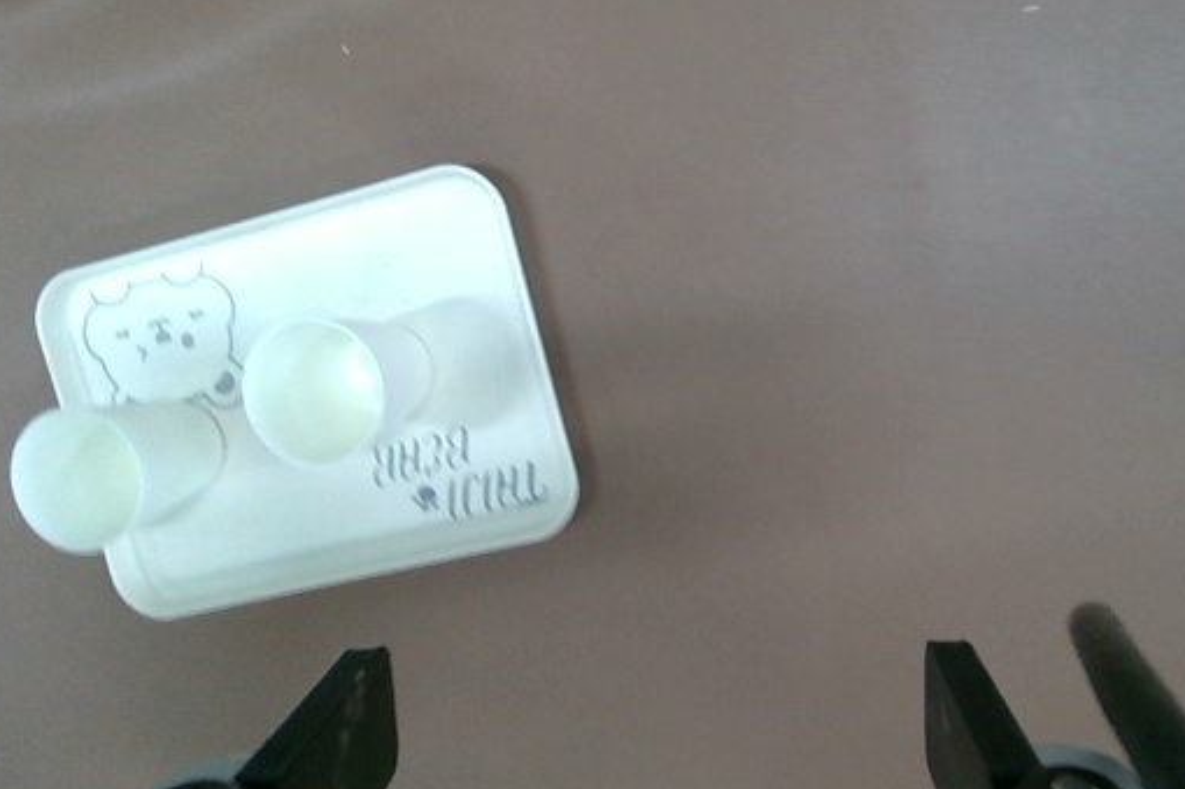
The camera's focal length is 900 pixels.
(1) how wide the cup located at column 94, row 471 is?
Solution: Approximately 6.6 centimetres.
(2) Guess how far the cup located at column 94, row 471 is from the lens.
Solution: Close to 47.2 centimetres.
